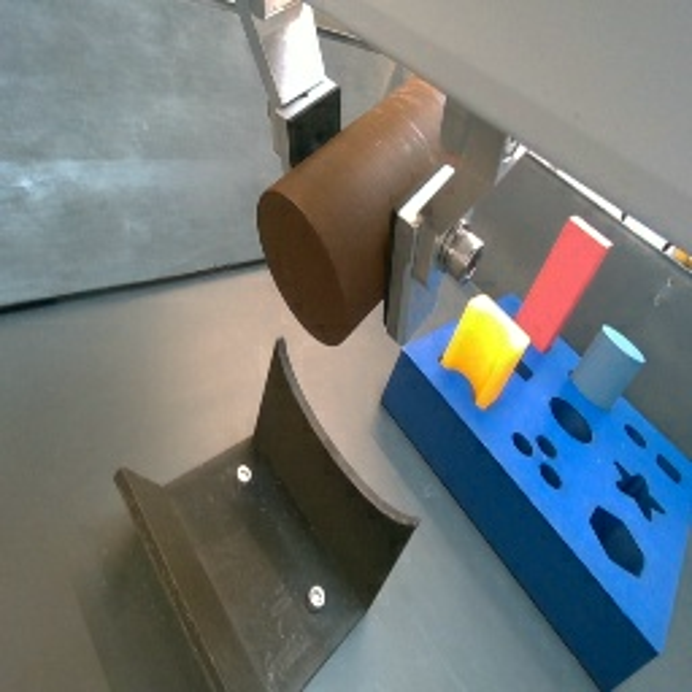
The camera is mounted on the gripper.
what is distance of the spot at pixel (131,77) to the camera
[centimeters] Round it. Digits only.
37

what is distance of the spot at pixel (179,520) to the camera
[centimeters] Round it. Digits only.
25

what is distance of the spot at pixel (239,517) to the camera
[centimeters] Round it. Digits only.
26

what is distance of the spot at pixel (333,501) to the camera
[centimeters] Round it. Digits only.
26

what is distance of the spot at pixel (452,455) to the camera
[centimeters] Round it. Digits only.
34

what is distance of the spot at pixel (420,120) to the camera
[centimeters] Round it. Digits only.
13

